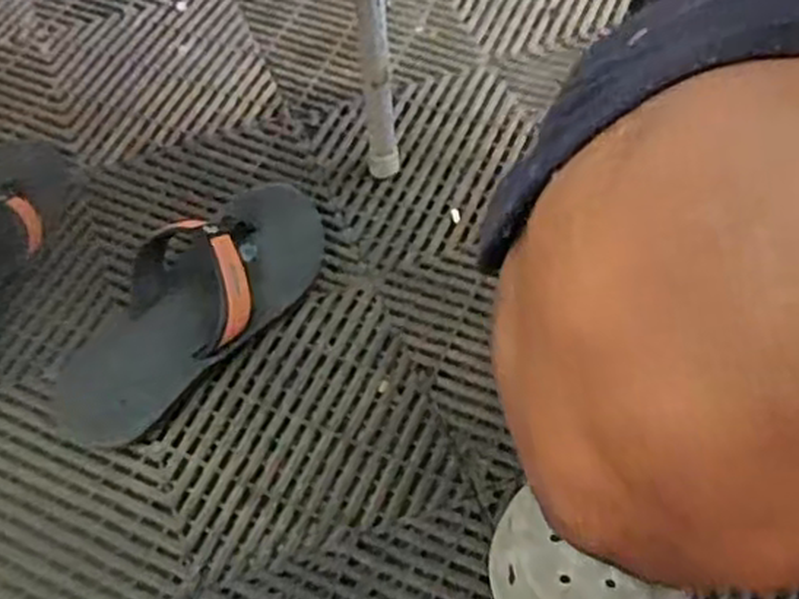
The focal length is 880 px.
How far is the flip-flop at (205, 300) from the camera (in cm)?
69.3
